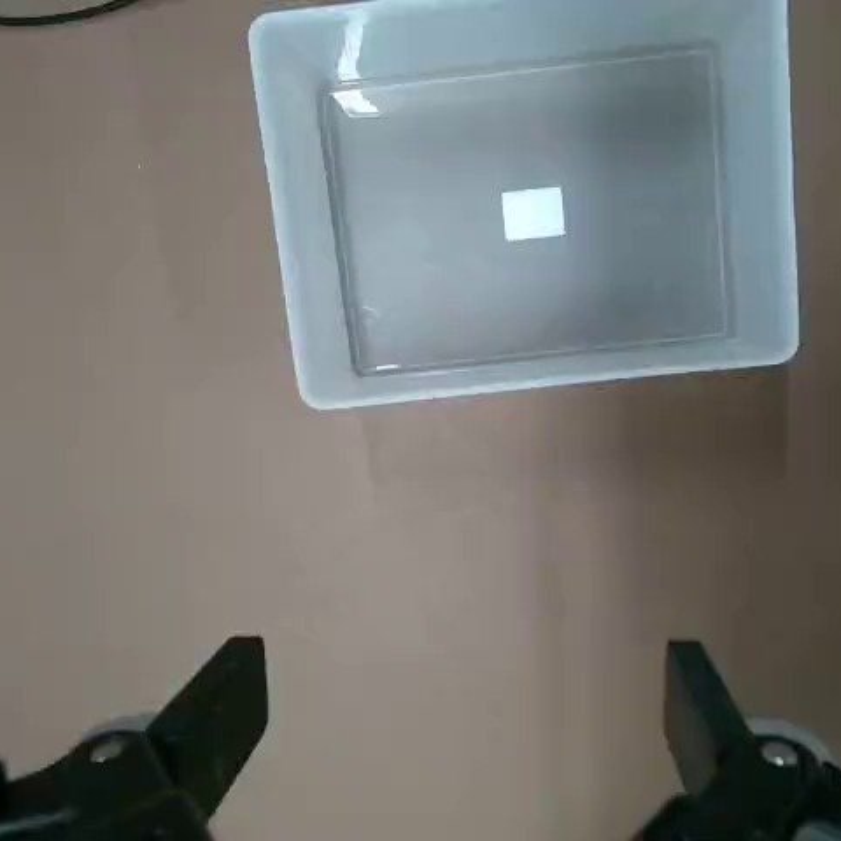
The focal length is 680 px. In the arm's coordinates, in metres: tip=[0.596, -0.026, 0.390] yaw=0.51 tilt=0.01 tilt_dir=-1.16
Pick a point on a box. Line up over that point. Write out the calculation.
Box: at (538, 372)
Going straight down, the gripper lands at: (504, 425)
Error right in the image ≈ 0.025 m
Error up in the image ≈ 0.045 m
Image right, in the arm's axes = (cos(yaw), sin(yaw)) = (cos(0.51), sin(0.51)) = (0.873, 0.488)
Image up, in the arm's axes = (-sin(yaw), cos(yaw)) = (-0.488, 0.873)
Move = error right * image right + error up * image up = 0.025 * (0.873, 0.488) + 0.045 * (-0.488, 0.873) = (0.000, 0.051) m
New position = tip + move = (0.596, -0.026) + (0.000, 0.051) = (0.596, 0.025) m
Length of the move = sqrt(0.000^2 + 0.051^2) = 0.051 m
Lined up before moving (within 0.02 m)? 0.051 >= 0.02, so no
